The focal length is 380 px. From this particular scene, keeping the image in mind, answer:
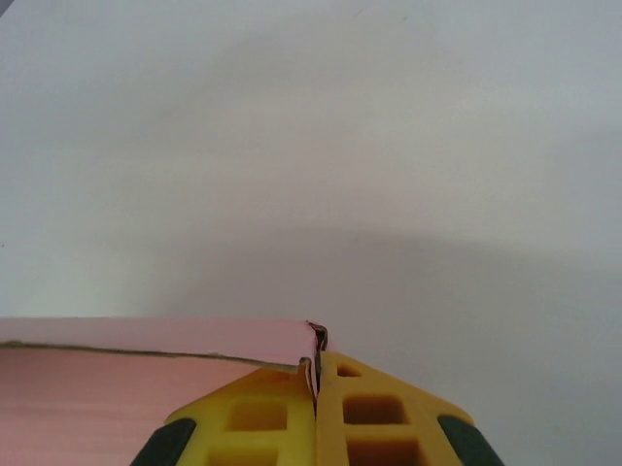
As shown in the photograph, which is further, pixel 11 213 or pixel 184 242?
pixel 11 213

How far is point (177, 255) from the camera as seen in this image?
248mm

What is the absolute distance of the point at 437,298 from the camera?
190 mm

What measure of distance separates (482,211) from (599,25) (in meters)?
0.149

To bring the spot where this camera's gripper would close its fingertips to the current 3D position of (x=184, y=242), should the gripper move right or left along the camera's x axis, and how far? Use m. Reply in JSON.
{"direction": "left", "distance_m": 0.086}

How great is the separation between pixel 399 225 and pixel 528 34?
0.161 m

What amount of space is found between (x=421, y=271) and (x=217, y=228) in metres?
0.132

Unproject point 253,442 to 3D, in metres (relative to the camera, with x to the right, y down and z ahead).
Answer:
(-0.009, 0.033, 0.059)

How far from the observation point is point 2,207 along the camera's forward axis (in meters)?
0.324

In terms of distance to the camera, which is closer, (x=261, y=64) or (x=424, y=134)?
(x=424, y=134)

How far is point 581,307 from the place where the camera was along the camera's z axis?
17.0 centimetres

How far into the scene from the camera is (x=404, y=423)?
0.210ft

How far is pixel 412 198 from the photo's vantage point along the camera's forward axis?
0.219m

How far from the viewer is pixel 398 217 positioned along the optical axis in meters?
0.216

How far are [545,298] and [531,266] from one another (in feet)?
0.055

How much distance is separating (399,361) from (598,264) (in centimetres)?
10.4

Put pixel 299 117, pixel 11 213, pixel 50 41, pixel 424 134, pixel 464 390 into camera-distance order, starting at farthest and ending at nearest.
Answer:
pixel 50 41, pixel 11 213, pixel 299 117, pixel 424 134, pixel 464 390

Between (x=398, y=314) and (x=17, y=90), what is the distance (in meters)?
0.471

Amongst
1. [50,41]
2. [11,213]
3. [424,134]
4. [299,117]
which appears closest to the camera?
[424,134]

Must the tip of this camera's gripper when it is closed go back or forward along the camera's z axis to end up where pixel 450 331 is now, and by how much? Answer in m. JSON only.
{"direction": "forward", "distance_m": 0.088}

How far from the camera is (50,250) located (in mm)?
284

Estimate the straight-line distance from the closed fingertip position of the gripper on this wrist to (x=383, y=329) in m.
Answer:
0.104

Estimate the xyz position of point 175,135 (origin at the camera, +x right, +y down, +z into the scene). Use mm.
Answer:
(-110, -78, 303)

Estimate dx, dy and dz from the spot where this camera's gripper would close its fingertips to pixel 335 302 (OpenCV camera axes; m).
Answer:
(0.011, 0.002, 0.111)

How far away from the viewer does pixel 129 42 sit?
1.279 feet

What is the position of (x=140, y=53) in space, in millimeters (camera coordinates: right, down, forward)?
(-171, -178, 374)

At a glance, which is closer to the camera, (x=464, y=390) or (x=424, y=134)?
(x=464, y=390)
